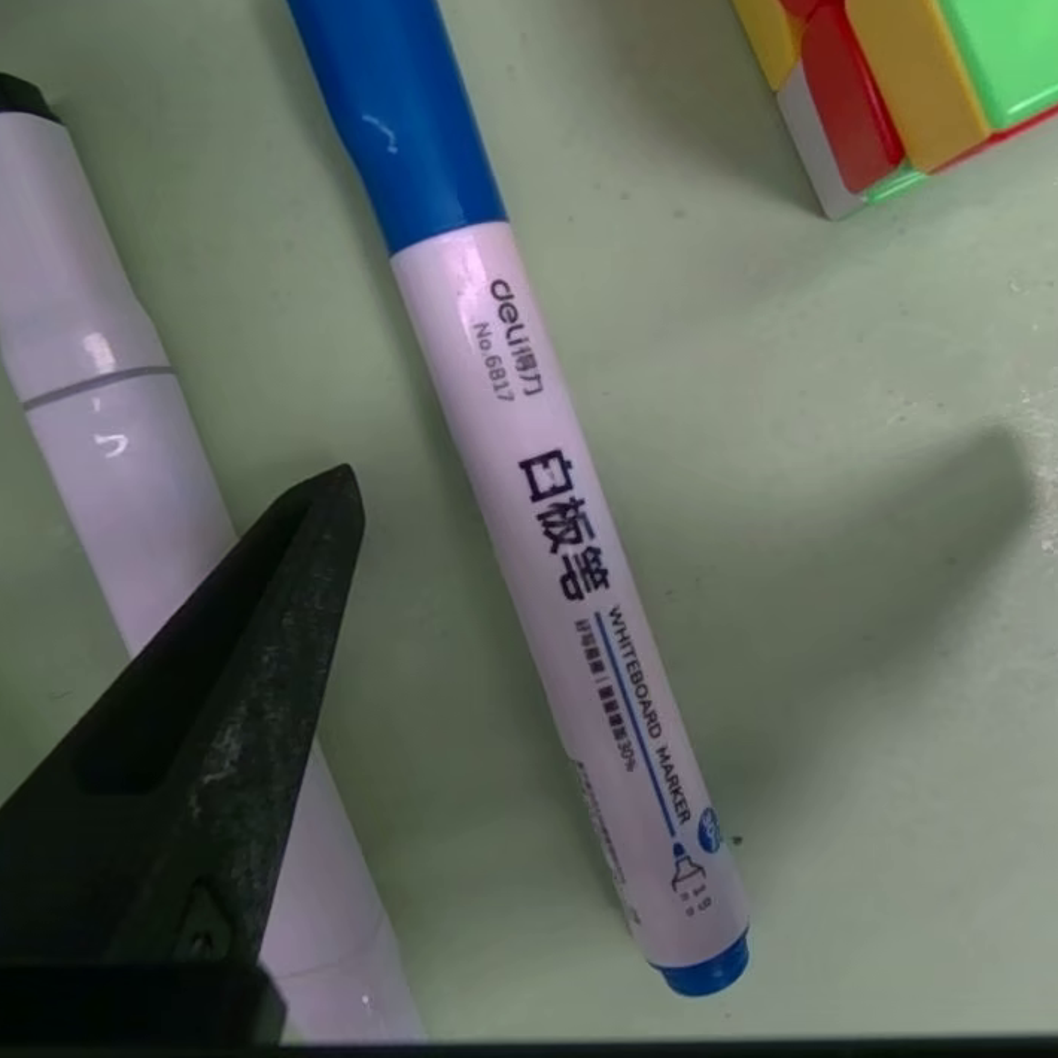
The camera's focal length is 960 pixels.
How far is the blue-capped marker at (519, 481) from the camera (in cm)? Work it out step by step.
Physical size ≈ 1.5 cm
Edges: (477, 497), (591, 456)
Size in the image = √((591 - 477)² + (497 - 456)²) = 121 px
Depth = focal length × physical size / size in the image = 960 × 1.5 / 121 = 11.9 cm
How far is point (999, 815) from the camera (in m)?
0.147
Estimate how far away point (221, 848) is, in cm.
7.8
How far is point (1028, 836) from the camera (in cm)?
14.8
